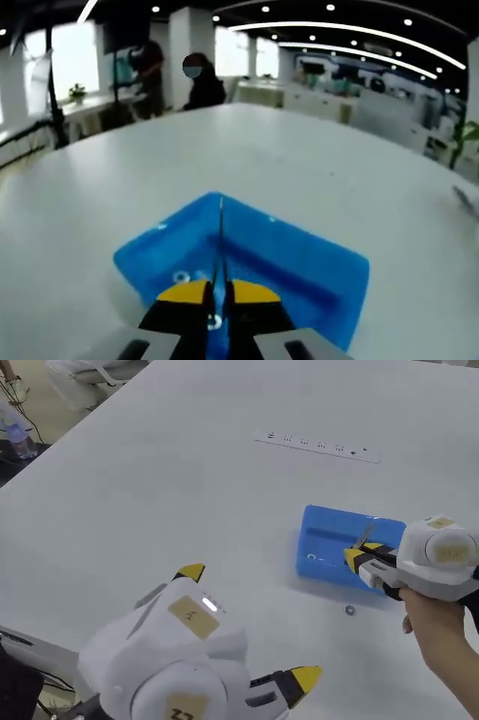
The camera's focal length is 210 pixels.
Q1. does the container @ column 291, row 267 sit closer to the lens than the spot at pixel column 375, row 190 does
A1. Yes.

Q2. Measure the straight-line distance from the washer @ column 182, row 275 to the container @ column 291, row 267. Tell me briefly.
A2. Looks like 0.10 m.

Q3. For this image, determine the depth of the washer @ column 182, row 275. Tell me briefly.
A3. Estimated at 0.17 m.

Q4. Straight-line distance, the spot at pixel column 218, row 50 to the spot at pixel column 389, row 159? Tell me briefly.
A4. They're about 5.10 m apart.

Q5. How much is the distance from the spot at pixel column 248, row 77 to the spot at pixel column 375, row 190? Tell me briefly.
A5. It's about 5.84 m.

